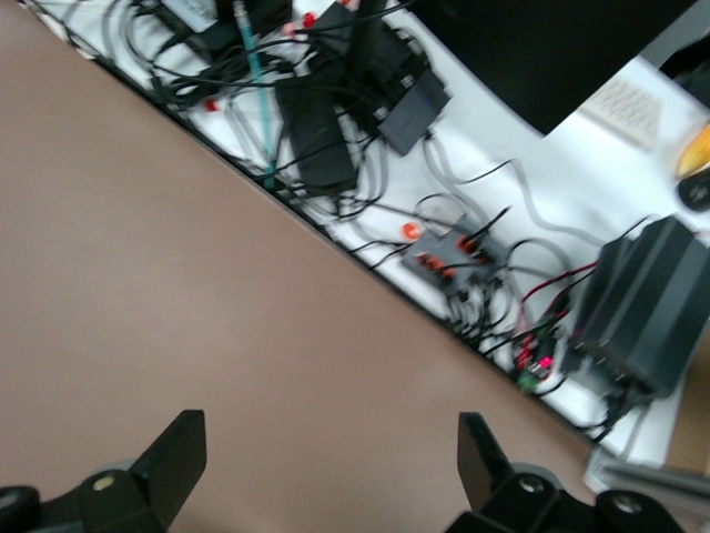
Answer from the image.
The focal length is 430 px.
**What is the distance between the camera and the surface at 160,395? Use centimeters. Return JSON.**
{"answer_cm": 52.6}

**Work out how far the surface at 222,390 is from the camera's viewpoint. Use centimeters. Return JSON.**
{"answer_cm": 54.2}

**Identify whichever of the surface at 584,238 and the surface at 156,361 lies farther from the camera. Return JSON.**
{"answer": "surface at 584,238"}

**Range to the surface at 690,376? Use centimeters. Return JSON.**
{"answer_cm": 69.2}

**Check: the surface at 169,271 nearer than 40cm to camera? Return JSON.**
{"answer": false}

**Camera-to-surface at 403,227 range? Use centimeters. Return JSON.**
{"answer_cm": 66.4}

**Between the surface at 160,395 and the surface at 690,376, how far is it? Use centimeters. Return JSON.**
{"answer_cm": 80.1}

